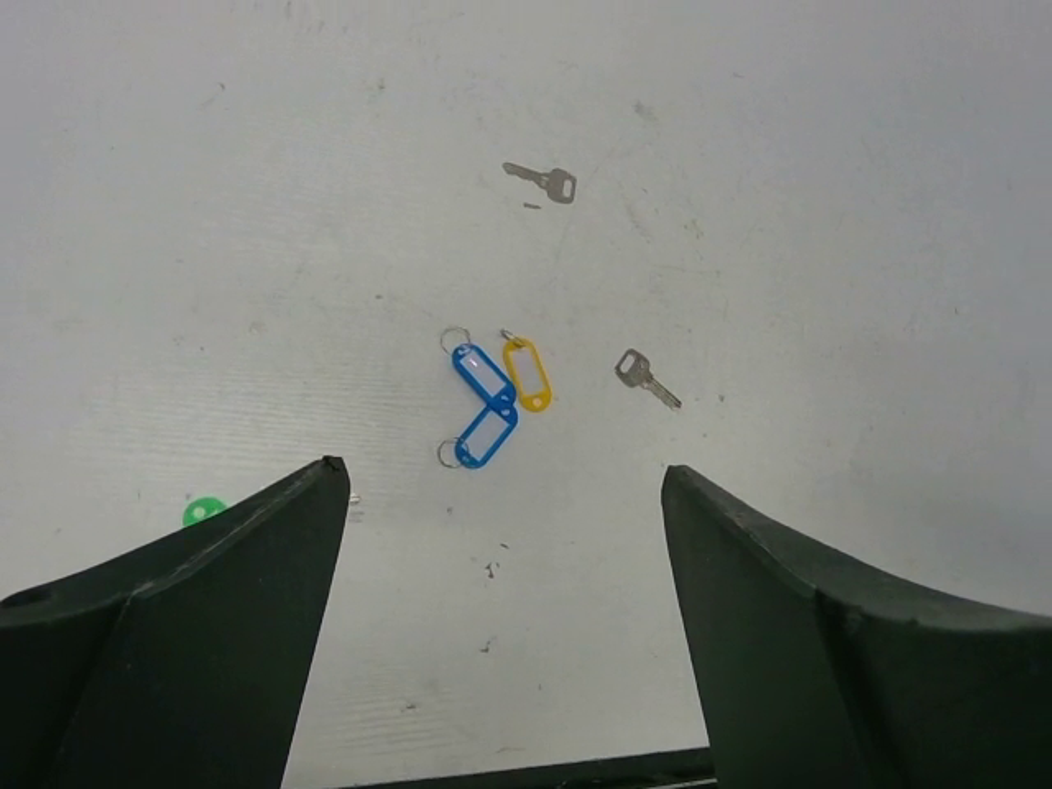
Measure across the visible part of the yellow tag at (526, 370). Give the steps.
Real size ≈ 5.1 cm
Edge pixels: (512, 334), (541, 409)
Size in the image = √((541 - 512)² + (409 - 334)²) = 80 px
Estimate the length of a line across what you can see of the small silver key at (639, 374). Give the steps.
Real size ≈ 5.0 cm
Edge pixels: (621, 356), (673, 408)
Size in the image = √((673 - 621)² + (408 - 356)²) = 74 px
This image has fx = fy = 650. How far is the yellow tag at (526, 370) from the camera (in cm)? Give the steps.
Distance from the camera = focal length · real size / size in the image = 650 · 5.1 / 80 = 41.4 cm
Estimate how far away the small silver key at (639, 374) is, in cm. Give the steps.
Distance from the camera = focal length · real size / size in the image = 650 · 5.0 / 74 = 43.9 cm
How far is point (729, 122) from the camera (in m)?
0.50
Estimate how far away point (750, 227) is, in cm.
48.8
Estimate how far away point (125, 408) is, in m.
0.34
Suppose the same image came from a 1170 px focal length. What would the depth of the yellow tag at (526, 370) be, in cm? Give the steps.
Distance from the camera = focal length · real size / size in the image = 1170 · 5.1 / 80 = 74.6 cm
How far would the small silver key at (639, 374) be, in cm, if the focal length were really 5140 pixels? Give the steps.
Distance from the camera = focal length · real size / size in the image = 5140 · 5.0 / 74 = 347.3 cm
